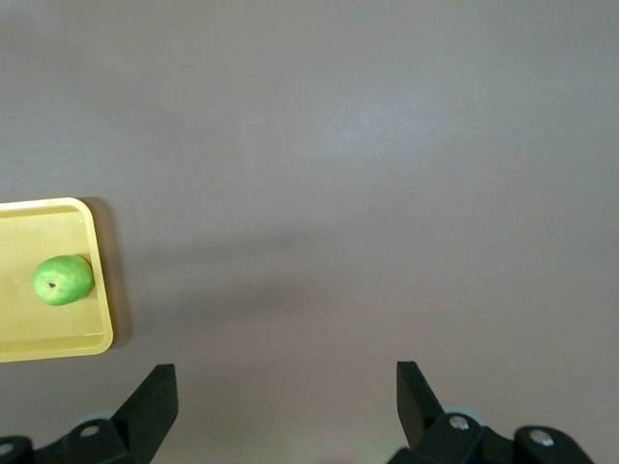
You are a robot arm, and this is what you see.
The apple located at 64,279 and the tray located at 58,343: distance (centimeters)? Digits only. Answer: 15.4
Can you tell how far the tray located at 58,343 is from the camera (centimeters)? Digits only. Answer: 63.5
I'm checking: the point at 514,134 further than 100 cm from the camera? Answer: nope
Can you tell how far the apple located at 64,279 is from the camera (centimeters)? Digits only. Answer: 55.8
